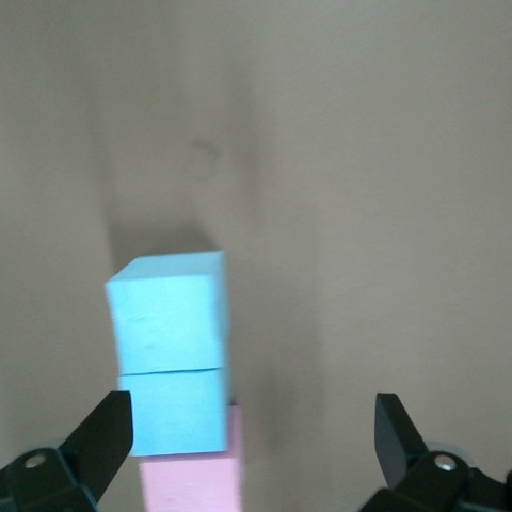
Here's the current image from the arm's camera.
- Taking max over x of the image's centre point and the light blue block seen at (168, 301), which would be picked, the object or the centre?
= the centre
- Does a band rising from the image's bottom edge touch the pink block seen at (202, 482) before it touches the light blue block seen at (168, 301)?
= yes
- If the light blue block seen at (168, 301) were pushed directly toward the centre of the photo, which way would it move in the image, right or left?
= right
